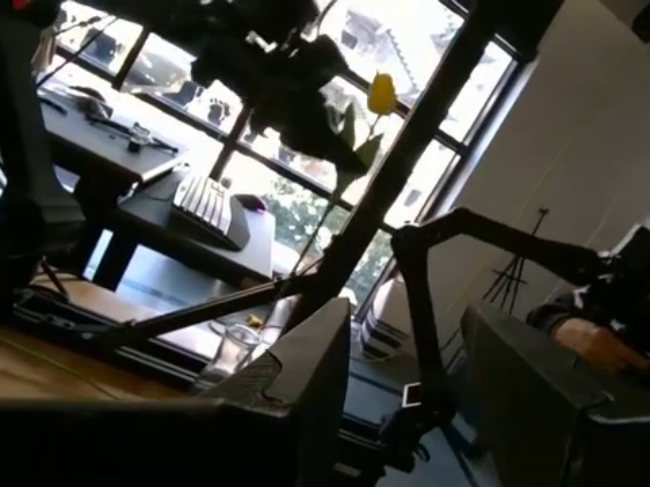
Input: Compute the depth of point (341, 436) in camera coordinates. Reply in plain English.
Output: Its depth is about 0.69 m.
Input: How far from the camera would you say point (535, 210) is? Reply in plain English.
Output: Approximately 2.53 m.
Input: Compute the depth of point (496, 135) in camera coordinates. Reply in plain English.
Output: Depth: 2.42 m.
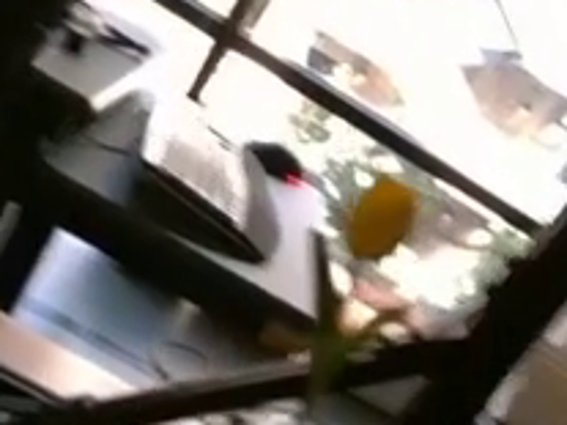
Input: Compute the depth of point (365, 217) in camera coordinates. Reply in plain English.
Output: Its depth is about 0.43 m.
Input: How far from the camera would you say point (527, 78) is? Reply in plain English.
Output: Approximately 2.74 m.
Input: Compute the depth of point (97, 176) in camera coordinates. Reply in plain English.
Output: Depth: 0.93 m.
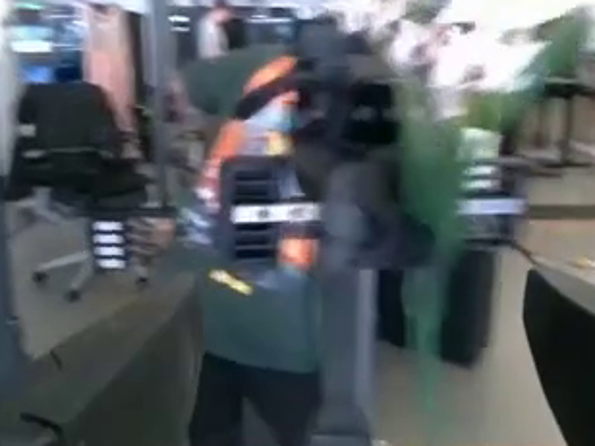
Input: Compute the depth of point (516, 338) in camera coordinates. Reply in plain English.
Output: Its depth is about 3.11 m.
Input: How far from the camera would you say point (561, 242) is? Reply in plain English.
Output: Approximately 4.37 m.
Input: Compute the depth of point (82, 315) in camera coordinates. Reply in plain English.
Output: Depth: 3.30 m.
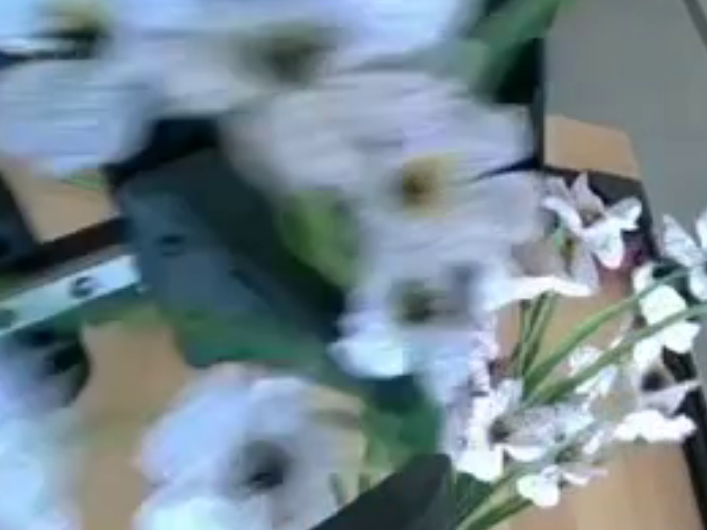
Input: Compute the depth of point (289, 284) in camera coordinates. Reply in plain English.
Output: Its depth is about 0.22 m.
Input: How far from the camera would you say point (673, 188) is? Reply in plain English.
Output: Approximately 2.47 m.
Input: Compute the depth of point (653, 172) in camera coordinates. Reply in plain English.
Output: Depth: 2.51 m.
